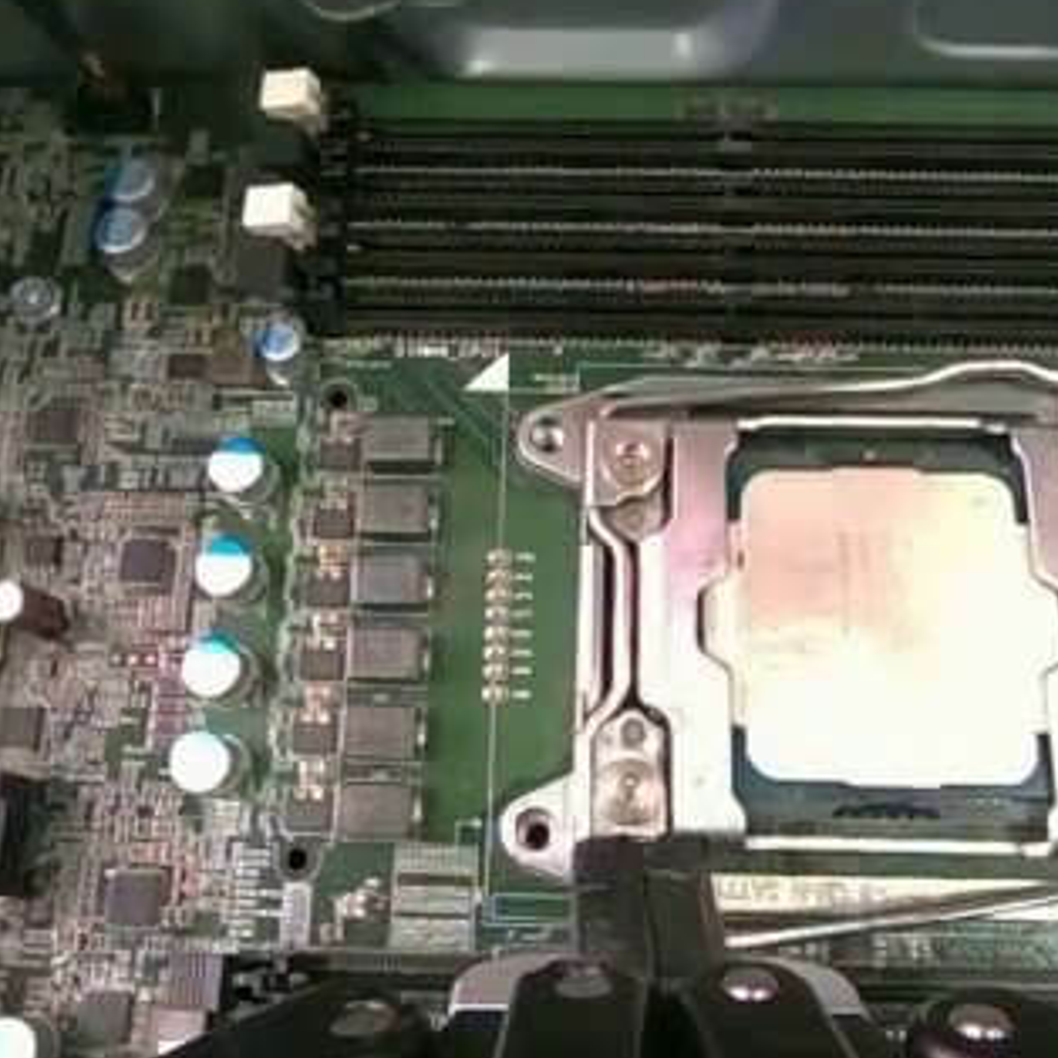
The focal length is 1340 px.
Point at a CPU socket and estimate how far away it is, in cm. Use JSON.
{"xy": [881, 635], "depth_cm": 18.3}
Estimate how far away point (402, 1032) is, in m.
0.106
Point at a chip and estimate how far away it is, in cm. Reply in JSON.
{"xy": [133, 904], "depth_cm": 17.9}
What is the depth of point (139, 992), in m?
0.175
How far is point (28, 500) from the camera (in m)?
0.200
